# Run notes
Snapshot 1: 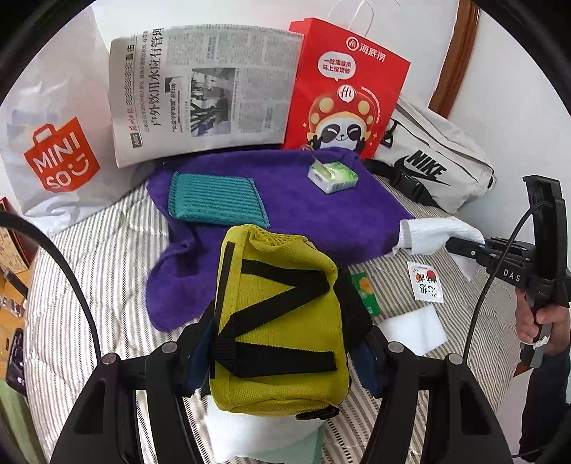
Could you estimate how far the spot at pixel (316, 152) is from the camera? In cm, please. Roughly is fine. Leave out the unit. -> 36
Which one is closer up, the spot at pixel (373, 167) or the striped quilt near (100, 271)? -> striped quilt near (100, 271)
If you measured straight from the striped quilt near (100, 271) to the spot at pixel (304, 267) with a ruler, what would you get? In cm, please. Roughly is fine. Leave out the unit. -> 24
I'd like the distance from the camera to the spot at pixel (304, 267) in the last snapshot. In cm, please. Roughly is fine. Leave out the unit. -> 12
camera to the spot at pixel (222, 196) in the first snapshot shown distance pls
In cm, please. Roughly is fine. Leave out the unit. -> 25
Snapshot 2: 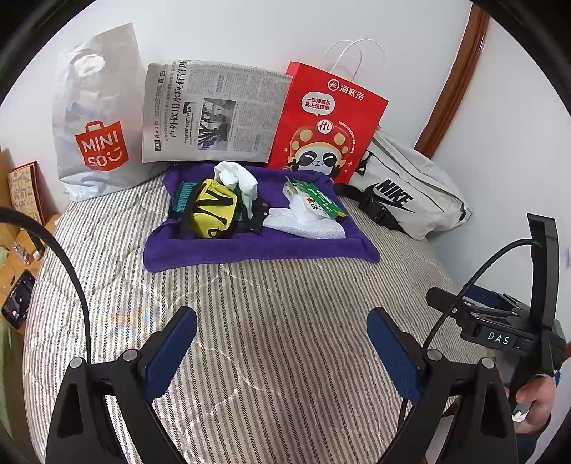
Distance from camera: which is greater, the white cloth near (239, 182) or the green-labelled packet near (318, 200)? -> green-labelled packet
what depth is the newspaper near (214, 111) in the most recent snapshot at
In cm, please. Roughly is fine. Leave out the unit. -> 34
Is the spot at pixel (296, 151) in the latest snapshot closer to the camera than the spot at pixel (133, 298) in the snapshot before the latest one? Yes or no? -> no
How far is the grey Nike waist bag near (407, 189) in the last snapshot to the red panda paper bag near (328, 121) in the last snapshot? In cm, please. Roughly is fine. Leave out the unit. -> 25
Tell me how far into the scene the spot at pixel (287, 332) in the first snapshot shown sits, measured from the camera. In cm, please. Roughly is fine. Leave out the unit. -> 10
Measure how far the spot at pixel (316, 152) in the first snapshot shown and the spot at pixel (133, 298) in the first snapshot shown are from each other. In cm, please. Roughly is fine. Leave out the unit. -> 36
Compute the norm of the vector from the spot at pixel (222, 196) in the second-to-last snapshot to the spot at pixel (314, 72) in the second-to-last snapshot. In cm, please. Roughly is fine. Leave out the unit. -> 25
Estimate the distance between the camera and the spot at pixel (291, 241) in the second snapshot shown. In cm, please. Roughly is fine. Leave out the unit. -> 33
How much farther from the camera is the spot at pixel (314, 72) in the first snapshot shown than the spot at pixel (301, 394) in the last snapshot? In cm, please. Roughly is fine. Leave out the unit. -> 5
